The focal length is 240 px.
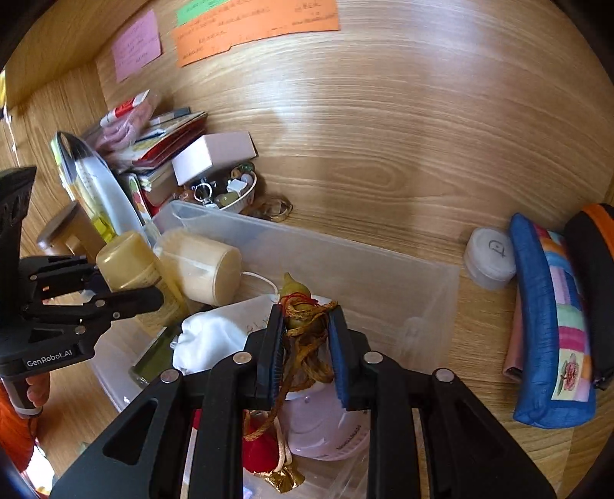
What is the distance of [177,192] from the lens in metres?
0.260

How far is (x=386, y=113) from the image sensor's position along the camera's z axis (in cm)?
17.8

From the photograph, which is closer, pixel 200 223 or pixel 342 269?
pixel 342 269

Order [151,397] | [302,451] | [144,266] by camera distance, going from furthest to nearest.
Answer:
[144,266] → [302,451] → [151,397]

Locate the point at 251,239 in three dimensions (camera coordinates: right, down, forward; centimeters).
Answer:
(-4.2, -1.3, 18.6)

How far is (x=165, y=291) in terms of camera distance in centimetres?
15.6

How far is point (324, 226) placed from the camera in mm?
277

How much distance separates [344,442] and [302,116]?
10.35 inches

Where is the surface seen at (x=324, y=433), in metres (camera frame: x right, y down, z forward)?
(0.009, 0.080, 0.085)

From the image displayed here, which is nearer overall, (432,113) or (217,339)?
(217,339)

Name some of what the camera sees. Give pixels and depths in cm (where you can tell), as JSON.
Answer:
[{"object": "red pouch", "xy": [261, 449], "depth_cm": 8.3}, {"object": "white drawstring pouch", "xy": [215, 337], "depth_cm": 11.3}, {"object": "blue pencil case", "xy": [548, 314]}, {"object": "small gourd charm", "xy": [295, 288], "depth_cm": 12.8}]

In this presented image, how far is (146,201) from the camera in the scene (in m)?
0.241

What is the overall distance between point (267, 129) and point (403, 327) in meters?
0.242

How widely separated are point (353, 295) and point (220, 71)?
0.277 meters

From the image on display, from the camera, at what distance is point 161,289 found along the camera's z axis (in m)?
0.152

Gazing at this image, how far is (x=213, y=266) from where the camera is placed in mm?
173

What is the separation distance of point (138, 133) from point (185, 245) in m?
0.176

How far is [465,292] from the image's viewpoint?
188mm
